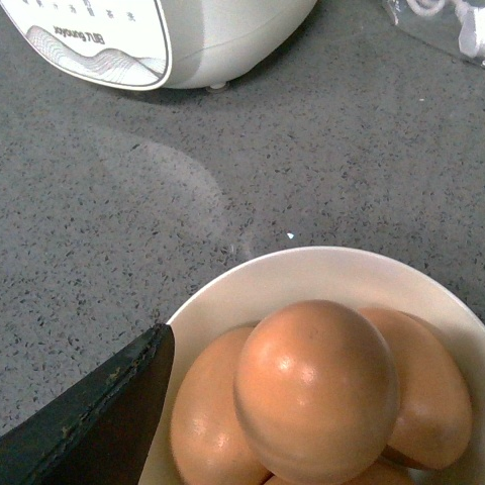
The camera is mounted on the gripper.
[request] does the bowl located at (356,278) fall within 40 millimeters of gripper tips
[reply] no
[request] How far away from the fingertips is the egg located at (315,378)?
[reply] 14 millimeters
